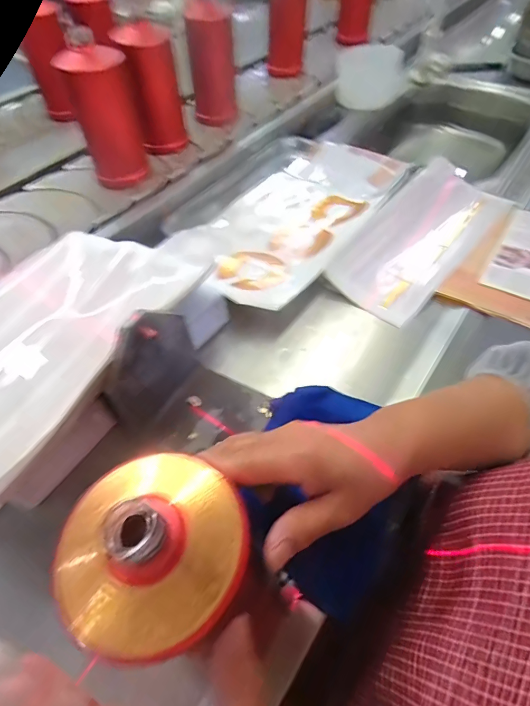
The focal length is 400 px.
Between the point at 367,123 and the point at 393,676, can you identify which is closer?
the point at 393,676

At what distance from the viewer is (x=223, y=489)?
19.7 centimetres

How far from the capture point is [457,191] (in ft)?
2.007

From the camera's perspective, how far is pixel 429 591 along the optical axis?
0.901 feet

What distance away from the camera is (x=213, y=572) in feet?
0.575

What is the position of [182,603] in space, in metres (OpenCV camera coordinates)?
(-0.035, 0.106, 0.168)

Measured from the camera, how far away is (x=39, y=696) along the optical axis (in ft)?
0.536

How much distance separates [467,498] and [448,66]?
996 millimetres

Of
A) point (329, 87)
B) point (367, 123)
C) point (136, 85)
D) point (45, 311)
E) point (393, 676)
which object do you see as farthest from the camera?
point (367, 123)

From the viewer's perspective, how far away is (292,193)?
642mm

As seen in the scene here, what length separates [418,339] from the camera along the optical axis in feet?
1.508

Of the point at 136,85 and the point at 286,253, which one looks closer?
the point at 286,253

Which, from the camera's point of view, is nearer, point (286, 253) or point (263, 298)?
point (263, 298)

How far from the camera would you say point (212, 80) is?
692 millimetres

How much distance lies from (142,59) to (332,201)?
34.9cm

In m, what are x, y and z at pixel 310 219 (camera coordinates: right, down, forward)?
(0.068, -0.201, 0.595)

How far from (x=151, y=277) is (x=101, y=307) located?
0.064 meters

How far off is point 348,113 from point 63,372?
2.491ft

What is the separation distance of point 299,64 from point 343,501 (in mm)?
1007

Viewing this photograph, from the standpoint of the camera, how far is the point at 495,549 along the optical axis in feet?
0.757

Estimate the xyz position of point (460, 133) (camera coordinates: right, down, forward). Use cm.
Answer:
(43.1, -48.3, 87.2)

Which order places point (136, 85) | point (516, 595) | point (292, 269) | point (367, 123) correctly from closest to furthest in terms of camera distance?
point (516, 595)
point (292, 269)
point (136, 85)
point (367, 123)

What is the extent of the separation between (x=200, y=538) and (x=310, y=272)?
382mm
